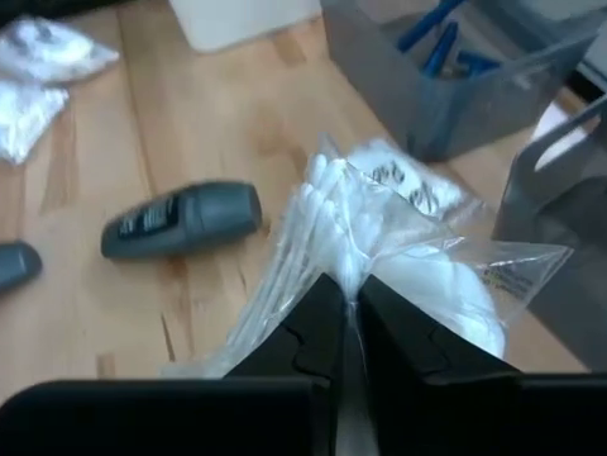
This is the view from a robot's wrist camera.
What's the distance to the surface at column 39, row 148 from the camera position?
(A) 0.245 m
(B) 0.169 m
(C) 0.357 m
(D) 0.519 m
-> C
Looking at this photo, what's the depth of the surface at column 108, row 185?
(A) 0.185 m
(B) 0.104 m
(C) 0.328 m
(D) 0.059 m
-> C
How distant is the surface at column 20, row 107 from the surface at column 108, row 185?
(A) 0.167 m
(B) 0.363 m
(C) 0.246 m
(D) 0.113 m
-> D
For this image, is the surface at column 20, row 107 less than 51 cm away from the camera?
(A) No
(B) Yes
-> B
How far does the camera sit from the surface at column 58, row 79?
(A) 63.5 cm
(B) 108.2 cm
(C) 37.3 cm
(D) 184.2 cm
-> C
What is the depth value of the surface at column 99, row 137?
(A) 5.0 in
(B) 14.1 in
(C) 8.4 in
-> B
